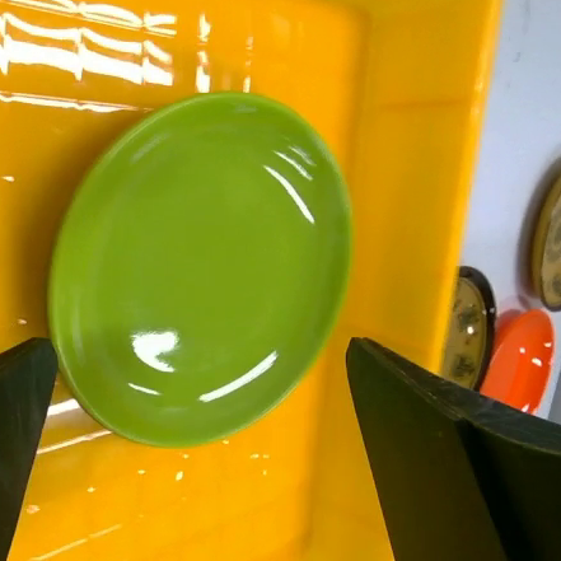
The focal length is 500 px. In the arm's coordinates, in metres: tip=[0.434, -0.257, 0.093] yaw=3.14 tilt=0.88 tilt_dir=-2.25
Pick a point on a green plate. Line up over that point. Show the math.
Green plate: at (202, 260)
Where the gripper would land: (114, 307)
Error right in the picture ≈ 0.042 m
Error up in the picture ≈ 0.014 m
Picture right, in the arm's axes = (cos(yaw), sin(yaw)) = (cos(3.14), sin(3.14)) = (-1.000, 0.002)
Picture up, in the arm's axes = (-sin(yaw), cos(yaw)) = (-0.002, -1.000)
Move = error right × picture right + error up × picture up = 0.042 × (-1.000, 0.002) + 0.014 × (-0.002, -1.000) = (-0.042, -0.014) m
Goal = tip + move = (0.434, -0.257) + (-0.042, -0.014) = (0.392, -0.271) m
Distance to move = √((-0.042)² + (-0.014)²) = 0.044 m
Already lined up (within 0.02 m)? 0.044 ≥ 0.02, so no
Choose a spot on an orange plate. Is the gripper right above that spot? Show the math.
Orange plate: at (518, 372)
Where the gripper would land: (114, 307)
Error right in the picture ≈ 0.414 m
Error up in the picture ≈ -0.138 m
Picture right, in the arm's axes = (cos(yaw), sin(yaw)) = (cos(3.14), sin(3.14)) = (-1.000, 0.002)
Picture up, in the arm's axes = (-sin(yaw), cos(yaw)) = (-0.002, -1.000)
Move = error right × picture right + error up × picture up = 0.414 × (-1.000, 0.002) + (-0.138) × (-0.002, -1.000) = (-0.414, 0.139) m
Goal = tip + move = (0.434, -0.257) + (-0.414, 0.139) = (0.020, -0.118) m
Distance to move = √((-0.414)² + 0.139²) = 0.437 m
Lined up (within 0.02 m)? 0.437 ≥ 0.02, so no
